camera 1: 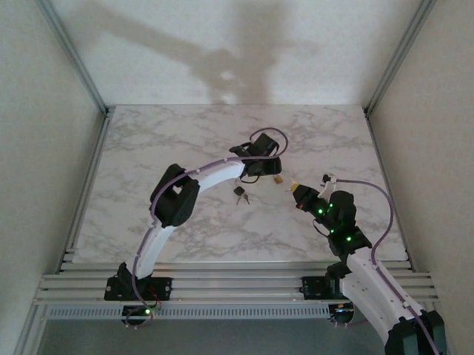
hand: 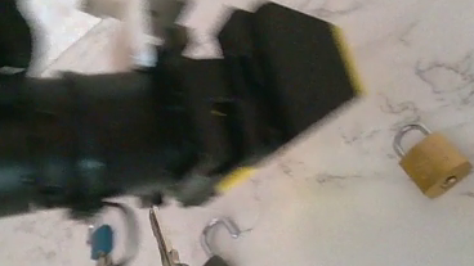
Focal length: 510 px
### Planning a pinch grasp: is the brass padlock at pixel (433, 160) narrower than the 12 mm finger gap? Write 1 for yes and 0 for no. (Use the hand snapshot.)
0

